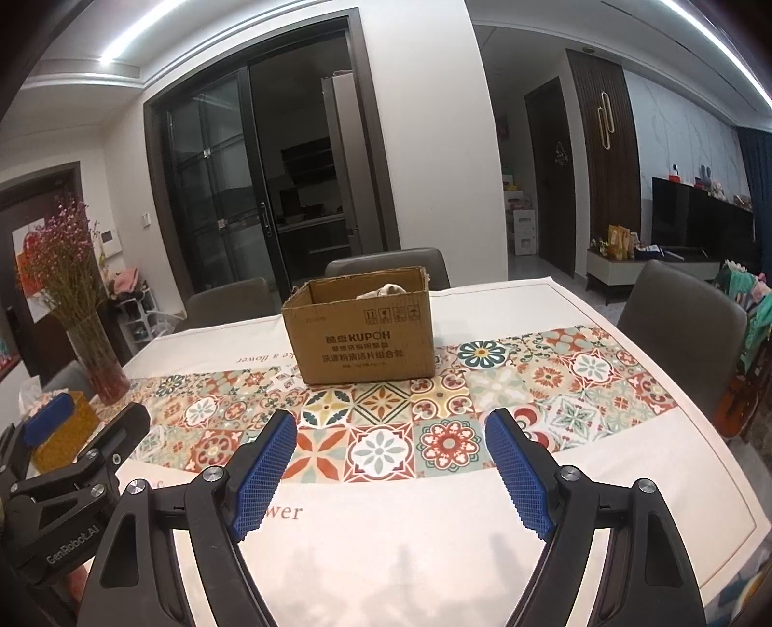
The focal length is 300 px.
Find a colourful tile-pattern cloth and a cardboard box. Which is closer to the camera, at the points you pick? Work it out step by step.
Colourful tile-pattern cloth: pixel (572, 386), depth: about 40.5 cm
Cardboard box: pixel (344, 338), depth: about 46.5 cm
Comparison: 40.5 < 46.5
Answer: colourful tile-pattern cloth
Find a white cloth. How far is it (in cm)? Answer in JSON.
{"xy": [443, 552], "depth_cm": 23.5}
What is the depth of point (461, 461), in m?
0.334
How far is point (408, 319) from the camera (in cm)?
44.1
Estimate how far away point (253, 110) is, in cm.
127.1
